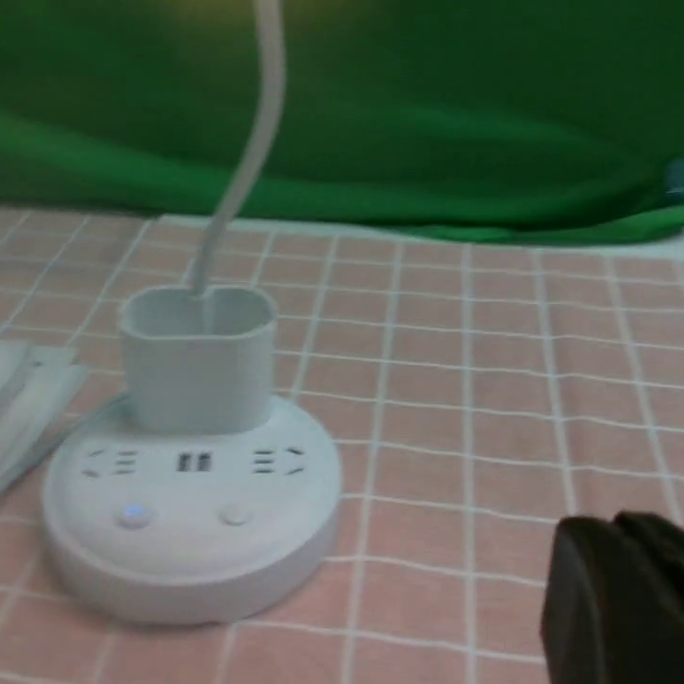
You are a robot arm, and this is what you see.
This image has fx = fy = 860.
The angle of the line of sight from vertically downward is 56 deg.
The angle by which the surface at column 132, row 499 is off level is 5 deg.
